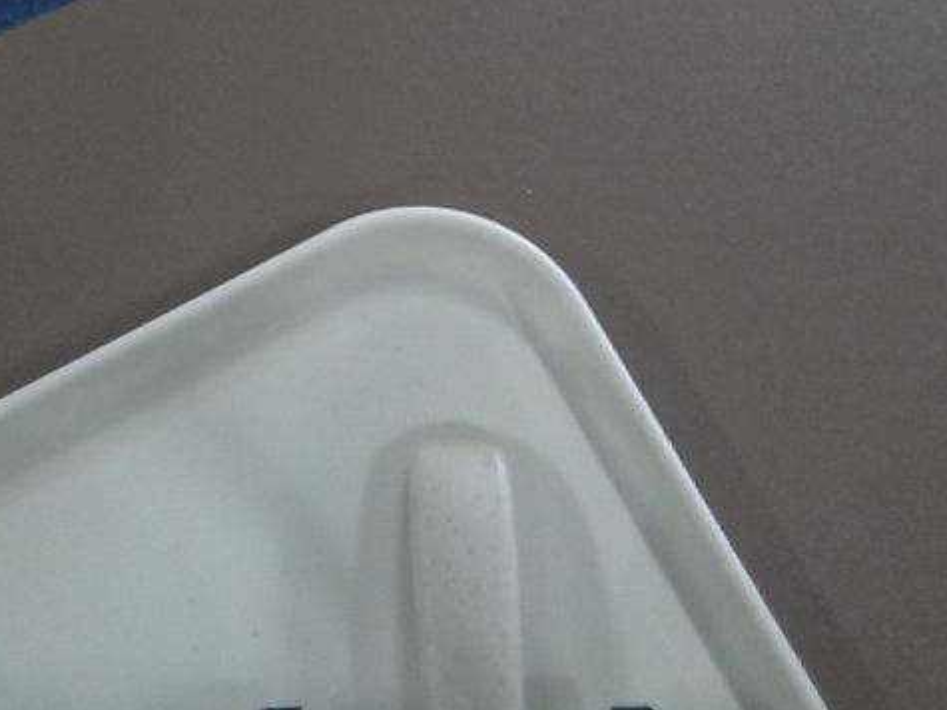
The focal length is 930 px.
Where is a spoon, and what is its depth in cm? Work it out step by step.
Pixel: (457, 571)
Edge pixels: (410, 587), (519, 582)
Apparent size = √((519 − 410)² + (587 − 582)²) = 109 px
Real size ≈ 1.9 cm
Distance = focal length × real size ÷ apparent size = 930 × 1.9 ÷ 109 = 16.2 cm
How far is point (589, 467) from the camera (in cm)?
17.3
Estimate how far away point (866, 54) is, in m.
0.196
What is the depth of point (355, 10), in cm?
19.3
